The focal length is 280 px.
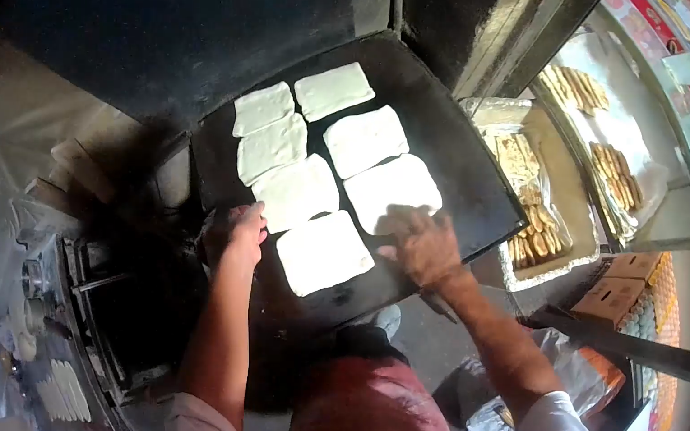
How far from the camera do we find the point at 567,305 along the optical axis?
99.1 centimetres

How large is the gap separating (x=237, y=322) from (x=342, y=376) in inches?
14.25

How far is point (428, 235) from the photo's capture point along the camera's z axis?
41.8 centimetres

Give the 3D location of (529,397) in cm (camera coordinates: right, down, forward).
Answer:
(22.3, 21.4, 22.3)

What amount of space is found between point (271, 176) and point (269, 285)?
21.9 centimetres

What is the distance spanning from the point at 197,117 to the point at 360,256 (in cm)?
54.8

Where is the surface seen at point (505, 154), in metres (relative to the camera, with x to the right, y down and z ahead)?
(0.544, -0.220, 0.820)

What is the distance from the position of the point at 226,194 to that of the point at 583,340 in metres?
1.278

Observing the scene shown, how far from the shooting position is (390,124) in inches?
21.81

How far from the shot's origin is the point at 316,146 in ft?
1.823

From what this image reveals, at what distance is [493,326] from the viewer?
29.0 centimetres

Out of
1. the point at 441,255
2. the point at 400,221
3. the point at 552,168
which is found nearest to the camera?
the point at 441,255

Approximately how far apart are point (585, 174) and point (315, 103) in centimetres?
80.3

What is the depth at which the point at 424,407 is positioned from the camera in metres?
0.485

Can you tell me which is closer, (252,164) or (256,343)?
(256,343)

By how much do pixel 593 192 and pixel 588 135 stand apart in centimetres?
17.8

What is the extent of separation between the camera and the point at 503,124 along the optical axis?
0.847m

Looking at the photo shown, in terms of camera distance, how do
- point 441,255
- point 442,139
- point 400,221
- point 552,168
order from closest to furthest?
point 441,255, point 400,221, point 442,139, point 552,168

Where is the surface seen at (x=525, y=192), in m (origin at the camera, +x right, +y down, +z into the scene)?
(0.668, -0.100, 0.870)

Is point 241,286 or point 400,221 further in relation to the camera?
point 400,221

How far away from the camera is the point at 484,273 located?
1.692 m

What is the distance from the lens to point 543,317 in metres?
1.029

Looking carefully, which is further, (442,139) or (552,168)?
(552,168)
